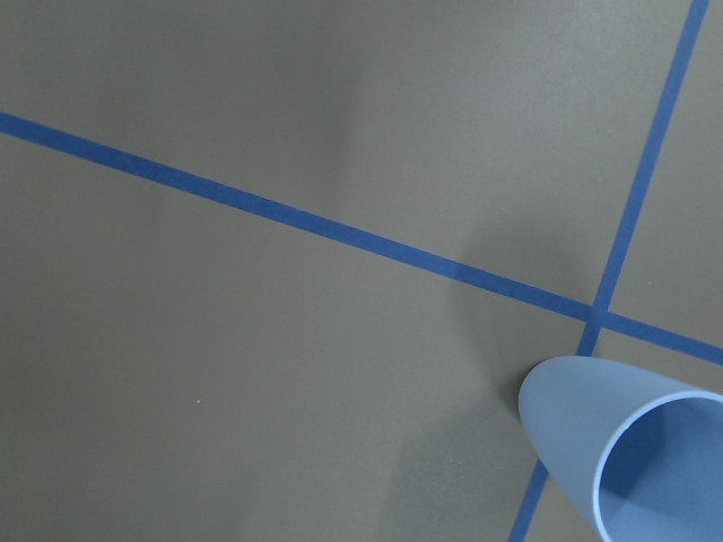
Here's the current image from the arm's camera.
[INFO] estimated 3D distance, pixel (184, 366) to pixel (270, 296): 0.060 m.
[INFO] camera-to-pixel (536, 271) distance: 0.304 m.
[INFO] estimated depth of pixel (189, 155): 0.278 m.
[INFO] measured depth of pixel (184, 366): 0.288 m.
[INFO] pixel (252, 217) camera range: 0.284 m.
